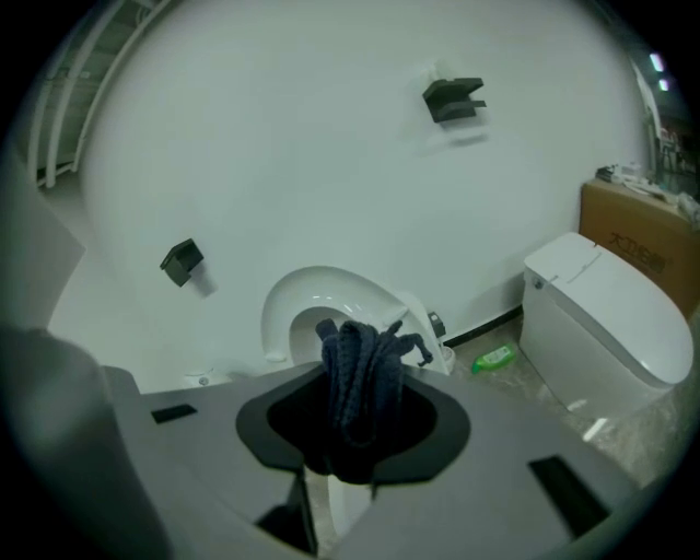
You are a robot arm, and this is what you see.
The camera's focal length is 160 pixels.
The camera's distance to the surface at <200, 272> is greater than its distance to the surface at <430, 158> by 18.2 centimeters.
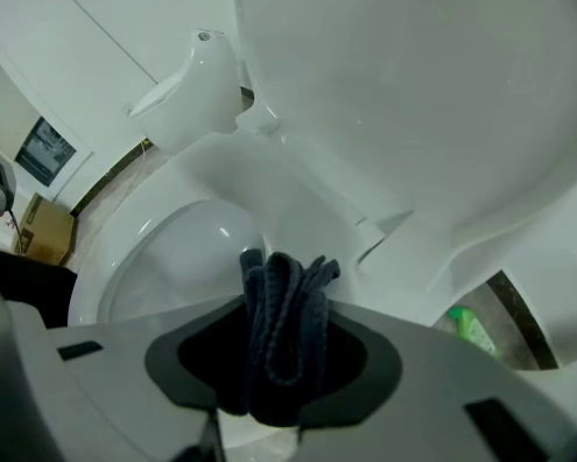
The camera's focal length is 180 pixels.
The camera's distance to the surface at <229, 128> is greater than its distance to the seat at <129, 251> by 63.3 centimeters.
